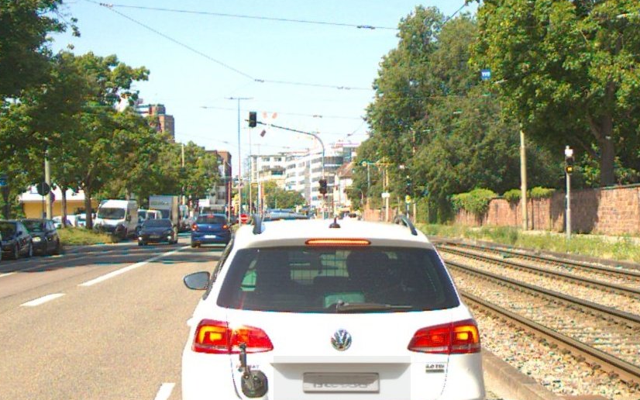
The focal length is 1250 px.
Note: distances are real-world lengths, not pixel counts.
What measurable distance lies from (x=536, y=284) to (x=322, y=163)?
39.4 meters

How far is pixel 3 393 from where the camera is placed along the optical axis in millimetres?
10460

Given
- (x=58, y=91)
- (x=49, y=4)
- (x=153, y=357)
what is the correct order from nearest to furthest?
(x=153, y=357)
(x=49, y=4)
(x=58, y=91)

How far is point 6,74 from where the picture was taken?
151ft

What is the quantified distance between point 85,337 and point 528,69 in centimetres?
4263

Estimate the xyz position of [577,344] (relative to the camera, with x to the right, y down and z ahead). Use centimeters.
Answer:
(276, 147, 1332)

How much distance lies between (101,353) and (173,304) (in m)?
6.95

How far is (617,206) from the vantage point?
53.6m

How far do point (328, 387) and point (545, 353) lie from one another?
24.7 ft

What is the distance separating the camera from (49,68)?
5272 cm

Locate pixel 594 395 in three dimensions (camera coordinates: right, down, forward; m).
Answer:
(2.18, 1.48, 9.87)

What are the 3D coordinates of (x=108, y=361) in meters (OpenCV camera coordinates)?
(-2.14, 1.56, 12.71)

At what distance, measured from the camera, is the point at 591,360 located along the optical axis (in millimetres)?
12357

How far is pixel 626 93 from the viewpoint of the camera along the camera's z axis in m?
52.6

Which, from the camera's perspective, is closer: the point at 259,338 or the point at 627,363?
the point at 259,338

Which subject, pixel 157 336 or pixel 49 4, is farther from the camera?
pixel 49 4

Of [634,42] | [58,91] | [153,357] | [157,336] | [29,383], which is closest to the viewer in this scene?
[29,383]

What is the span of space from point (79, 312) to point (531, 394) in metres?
10.5

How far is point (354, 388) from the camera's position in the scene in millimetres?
6229

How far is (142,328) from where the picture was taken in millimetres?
16349

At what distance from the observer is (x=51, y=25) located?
155ft

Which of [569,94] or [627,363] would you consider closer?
[627,363]

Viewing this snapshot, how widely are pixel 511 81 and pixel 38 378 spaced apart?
4761 centimetres
